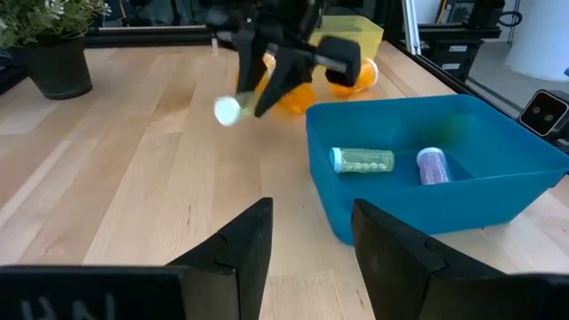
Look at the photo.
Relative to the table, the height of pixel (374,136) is 3 cm.
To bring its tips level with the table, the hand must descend 11 cm.
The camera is 20 cm above the table.
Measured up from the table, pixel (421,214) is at 4 cm.
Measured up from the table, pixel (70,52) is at 7 cm.
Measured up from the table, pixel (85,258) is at 0 cm.
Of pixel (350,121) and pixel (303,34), pixel (350,121) is lower.
